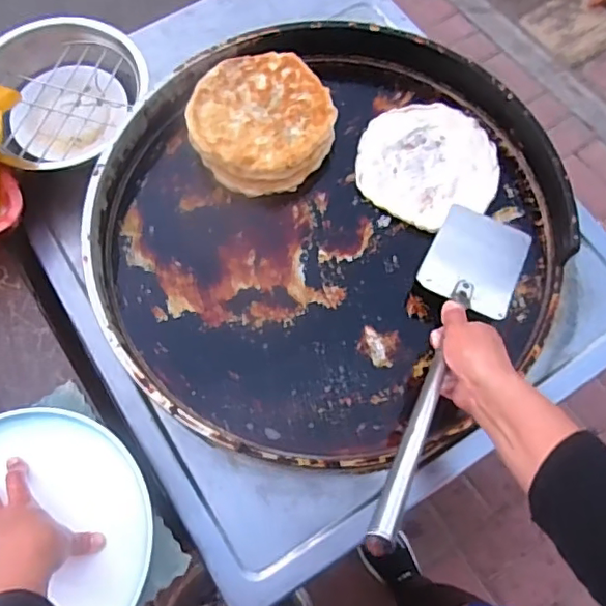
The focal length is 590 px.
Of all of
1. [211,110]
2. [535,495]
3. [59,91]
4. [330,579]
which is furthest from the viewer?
[330,579]

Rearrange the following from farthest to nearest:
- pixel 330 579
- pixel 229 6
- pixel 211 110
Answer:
pixel 330 579 → pixel 229 6 → pixel 211 110

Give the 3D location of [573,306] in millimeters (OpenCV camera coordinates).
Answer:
(332, 4, 722)

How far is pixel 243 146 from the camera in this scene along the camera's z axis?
27.15 inches

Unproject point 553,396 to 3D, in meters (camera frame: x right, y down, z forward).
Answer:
(0.287, 0.107, 0.673)

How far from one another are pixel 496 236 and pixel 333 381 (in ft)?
0.85

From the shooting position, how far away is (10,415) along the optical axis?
0.61 m

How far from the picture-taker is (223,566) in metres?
0.61

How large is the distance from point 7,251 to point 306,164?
384 millimetres

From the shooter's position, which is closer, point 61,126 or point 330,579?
point 61,126

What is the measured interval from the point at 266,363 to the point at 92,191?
0.28 m

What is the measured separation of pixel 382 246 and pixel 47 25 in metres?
0.54

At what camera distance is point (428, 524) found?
50.57 inches

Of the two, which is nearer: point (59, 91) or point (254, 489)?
point (254, 489)

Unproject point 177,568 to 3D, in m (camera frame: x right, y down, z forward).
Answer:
(-0.121, 0.257, 0.565)

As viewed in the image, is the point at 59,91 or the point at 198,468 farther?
the point at 59,91

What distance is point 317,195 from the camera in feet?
2.38

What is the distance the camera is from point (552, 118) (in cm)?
178.4

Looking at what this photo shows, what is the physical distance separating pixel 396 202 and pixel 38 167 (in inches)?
17.71

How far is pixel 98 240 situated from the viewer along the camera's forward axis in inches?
26.42

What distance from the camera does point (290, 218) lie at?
2.338ft

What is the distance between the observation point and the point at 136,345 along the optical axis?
65.3 centimetres

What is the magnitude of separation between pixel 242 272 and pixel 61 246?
0.818 ft
